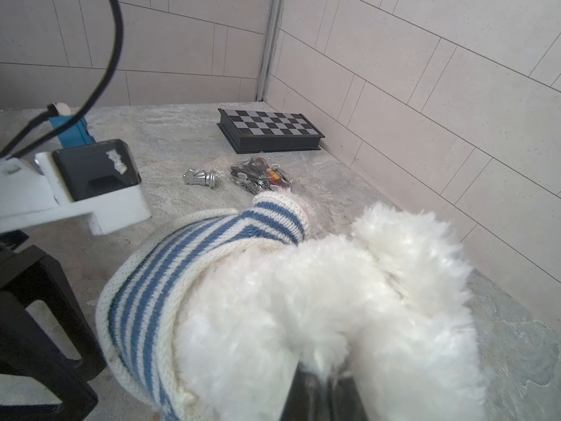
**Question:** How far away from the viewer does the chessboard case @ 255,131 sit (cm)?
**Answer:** 59.3 centimetres

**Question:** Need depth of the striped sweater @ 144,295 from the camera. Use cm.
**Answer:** 12.6 centimetres

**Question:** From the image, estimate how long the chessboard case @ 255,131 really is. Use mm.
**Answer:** 259 millimetres

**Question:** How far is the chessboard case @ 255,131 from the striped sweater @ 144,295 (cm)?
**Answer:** 51.5 centimetres

